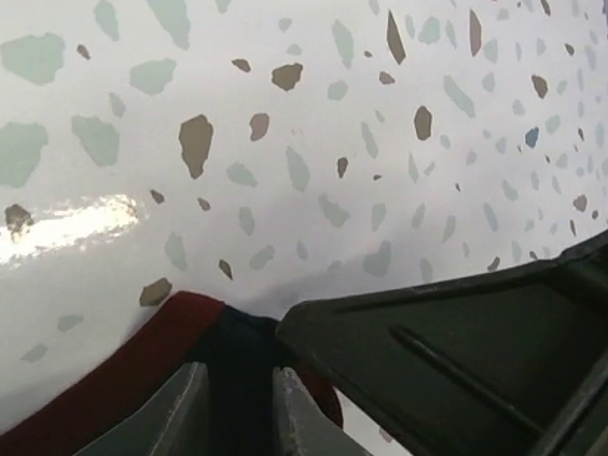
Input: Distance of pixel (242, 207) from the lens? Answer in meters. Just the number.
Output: 0.234
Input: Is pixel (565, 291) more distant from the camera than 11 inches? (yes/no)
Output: No.
